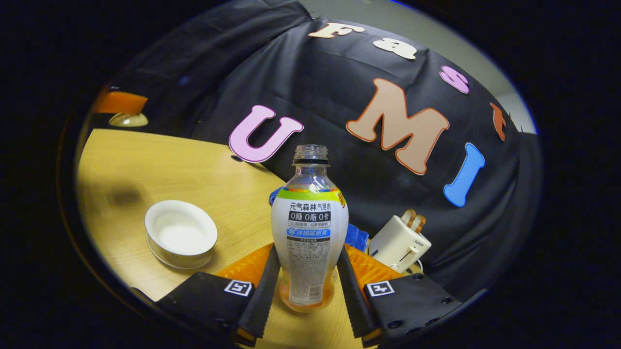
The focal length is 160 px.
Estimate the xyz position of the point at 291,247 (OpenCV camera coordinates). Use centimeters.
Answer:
(-1.4, 5.4, 9.7)

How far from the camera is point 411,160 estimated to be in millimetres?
513

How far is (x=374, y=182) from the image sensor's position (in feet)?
1.886

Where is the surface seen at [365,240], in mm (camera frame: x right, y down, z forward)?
(195, 256, 498)

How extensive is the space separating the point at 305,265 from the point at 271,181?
21.60 inches

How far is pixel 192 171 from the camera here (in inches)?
13.96

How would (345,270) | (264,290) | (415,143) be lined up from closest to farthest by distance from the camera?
(264,290) → (345,270) → (415,143)

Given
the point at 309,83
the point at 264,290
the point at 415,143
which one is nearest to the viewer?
the point at 264,290

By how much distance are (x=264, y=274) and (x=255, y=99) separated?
76.6 centimetres

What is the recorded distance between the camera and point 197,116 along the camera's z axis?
0.616 metres

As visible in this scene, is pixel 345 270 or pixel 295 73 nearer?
pixel 345 270

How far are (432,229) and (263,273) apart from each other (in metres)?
0.715

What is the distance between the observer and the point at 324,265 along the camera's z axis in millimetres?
101

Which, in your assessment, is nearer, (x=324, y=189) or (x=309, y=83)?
(x=324, y=189)

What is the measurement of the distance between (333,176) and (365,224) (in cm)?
27.0

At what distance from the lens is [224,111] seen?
62.4 centimetres

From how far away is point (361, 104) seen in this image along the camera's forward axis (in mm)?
547

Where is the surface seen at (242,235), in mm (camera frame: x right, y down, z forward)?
(-126, 118, 246)

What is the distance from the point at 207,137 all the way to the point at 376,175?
0.840 metres

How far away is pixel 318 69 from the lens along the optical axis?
0.567 metres

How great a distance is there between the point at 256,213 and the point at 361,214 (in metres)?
0.431

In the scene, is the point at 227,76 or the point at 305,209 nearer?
the point at 305,209

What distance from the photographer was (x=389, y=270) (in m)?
0.082
